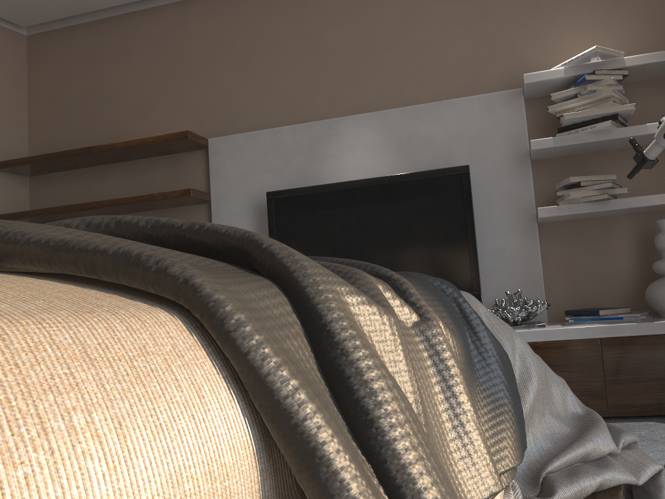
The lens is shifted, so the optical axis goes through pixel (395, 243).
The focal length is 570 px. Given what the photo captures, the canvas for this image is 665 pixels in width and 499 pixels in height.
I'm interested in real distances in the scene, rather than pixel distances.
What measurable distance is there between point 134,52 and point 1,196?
121 centimetres

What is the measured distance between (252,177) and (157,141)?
562 millimetres

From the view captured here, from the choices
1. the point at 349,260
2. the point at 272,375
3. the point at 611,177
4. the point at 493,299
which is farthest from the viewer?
the point at 493,299

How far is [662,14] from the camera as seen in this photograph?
2837mm

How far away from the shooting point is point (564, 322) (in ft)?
9.14

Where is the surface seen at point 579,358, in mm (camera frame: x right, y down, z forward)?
(766, 476, 2378)

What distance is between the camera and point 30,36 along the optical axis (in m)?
3.79

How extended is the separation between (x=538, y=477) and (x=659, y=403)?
1.77m

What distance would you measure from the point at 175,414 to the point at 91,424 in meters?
0.05

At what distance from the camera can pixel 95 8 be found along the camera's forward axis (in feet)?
11.6

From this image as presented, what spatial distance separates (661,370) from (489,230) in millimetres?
1026

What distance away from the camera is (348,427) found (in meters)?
0.39

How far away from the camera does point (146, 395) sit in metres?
0.29

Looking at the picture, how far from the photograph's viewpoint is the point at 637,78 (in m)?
2.80

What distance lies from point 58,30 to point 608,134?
137 inches

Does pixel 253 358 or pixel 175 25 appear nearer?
pixel 253 358

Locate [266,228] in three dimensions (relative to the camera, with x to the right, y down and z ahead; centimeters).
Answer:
(-72, -9, 322)

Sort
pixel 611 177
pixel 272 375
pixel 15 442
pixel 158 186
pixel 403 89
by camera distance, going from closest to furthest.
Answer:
pixel 15 442, pixel 272 375, pixel 611 177, pixel 403 89, pixel 158 186

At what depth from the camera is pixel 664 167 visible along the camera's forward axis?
9.12 ft

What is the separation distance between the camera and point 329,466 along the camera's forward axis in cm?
33

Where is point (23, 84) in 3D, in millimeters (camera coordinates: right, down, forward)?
(-2431, -1043, 3732)

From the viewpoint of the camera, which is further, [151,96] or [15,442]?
[151,96]

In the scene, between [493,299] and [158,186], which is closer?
[493,299]
